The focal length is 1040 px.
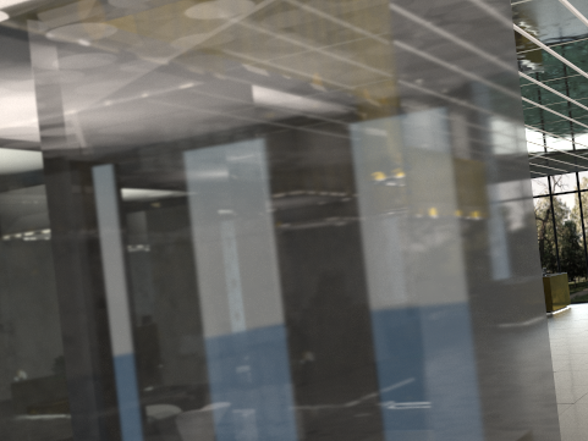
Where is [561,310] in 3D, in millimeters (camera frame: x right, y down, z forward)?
(10877, 3801, 44437)

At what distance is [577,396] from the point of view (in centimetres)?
1864

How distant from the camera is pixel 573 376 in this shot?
21.5 meters

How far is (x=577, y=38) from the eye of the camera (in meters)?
17.6

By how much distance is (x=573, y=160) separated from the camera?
4244 cm

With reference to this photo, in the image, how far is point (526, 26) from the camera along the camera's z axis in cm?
1616

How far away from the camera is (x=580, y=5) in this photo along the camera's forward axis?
1526cm

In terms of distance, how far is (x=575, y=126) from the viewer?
30.4 meters

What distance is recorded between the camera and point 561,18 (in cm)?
1598

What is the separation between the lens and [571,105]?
25865mm
